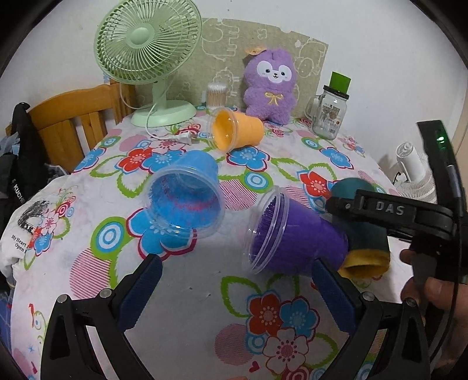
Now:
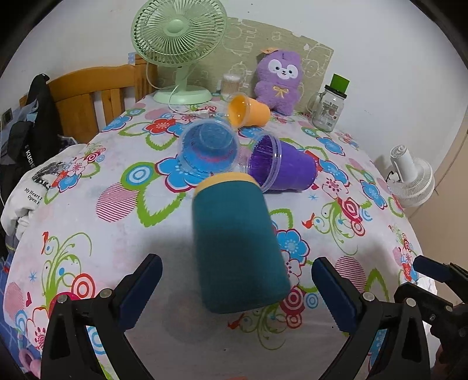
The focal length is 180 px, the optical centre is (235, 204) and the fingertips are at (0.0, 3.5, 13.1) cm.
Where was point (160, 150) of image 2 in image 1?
[132, 198]
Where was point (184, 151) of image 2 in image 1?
[155, 206]
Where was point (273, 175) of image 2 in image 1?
[273, 244]
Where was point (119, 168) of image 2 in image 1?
[88, 227]
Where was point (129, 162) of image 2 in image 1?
[98, 218]
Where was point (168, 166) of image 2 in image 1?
[141, 223]
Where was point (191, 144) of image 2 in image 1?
[164, 192]
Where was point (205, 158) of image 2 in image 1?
[185, 206]
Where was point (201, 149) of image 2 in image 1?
[179, 194]
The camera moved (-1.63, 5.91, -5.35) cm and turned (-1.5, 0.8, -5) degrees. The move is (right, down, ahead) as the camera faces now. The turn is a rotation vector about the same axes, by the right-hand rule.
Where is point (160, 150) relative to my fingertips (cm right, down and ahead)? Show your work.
Same point in image 1: (132, 198)
Lens distortion: too large to triangulate
Estimated depth ≈ 25.5 cm
Right of the camera ≈ -11.8 cm
Down from the camera ≈ -8.3 cm
Offset = (right, down, depth) − fingertips = (-11.8, -8.3, 25.5) − (0.0, 3.5, 13.1) = (-11.8, -11.8, 12.4) cm
Between the fingers? no
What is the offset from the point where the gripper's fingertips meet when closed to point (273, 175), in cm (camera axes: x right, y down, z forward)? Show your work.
Same point in image 1: (273, 244)
Lens distortion: small
Corrected for the turn = (273, 244) rotated by (1.5, -0.8, 5) degrees = (267, 242)
Disparity in y = 242 − 175 = 67 px
Pixels from centre = 242 − 204 = 38 px
Depth = (focal length × move down − pixels from centre × move ahead) ÷ disparity = (180 × 5.91 − 38 × (-5.35)) ÷ 67 = (1063.8 − (-203.3)) ÷ 67 = 1267.1 ÷ 67 = 18.9 cm
Right of the camera = (x − centre x) × depth ÷ focal length = (273 − 235) × 18.9 ÷ 180 = 4.0 cm
Down from the camera = (y − centre y) × depth ÷ focal length = (175 − 204) × 18.9 ÷ 180 = -3.0 cm
Offset = (right, down, depth) − fingertips = (4.0, -3.0, 18.9) − (0.0, 3.5, 13.1) = (4.0, -6.5, 5.8) cm
Between the fingers? no
